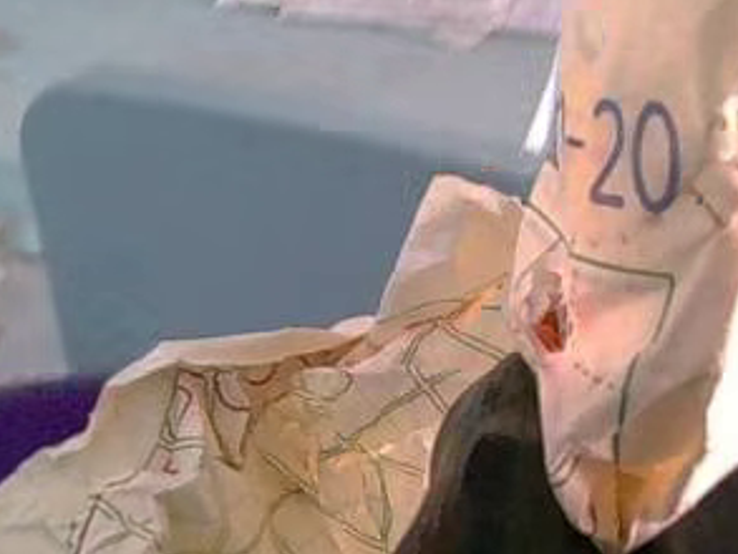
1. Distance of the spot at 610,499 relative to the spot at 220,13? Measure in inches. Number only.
35.5
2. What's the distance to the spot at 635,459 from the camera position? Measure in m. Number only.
0.063
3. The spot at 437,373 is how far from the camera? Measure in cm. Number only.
12.0
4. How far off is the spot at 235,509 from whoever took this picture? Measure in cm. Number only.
12.7
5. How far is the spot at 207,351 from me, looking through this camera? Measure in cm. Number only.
13.3
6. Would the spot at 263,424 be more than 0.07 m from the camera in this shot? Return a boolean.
True
